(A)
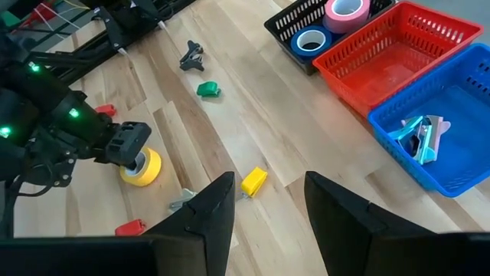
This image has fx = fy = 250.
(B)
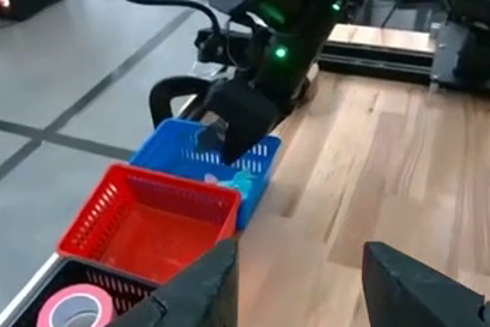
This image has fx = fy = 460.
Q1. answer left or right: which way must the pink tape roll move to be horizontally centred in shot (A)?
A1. left

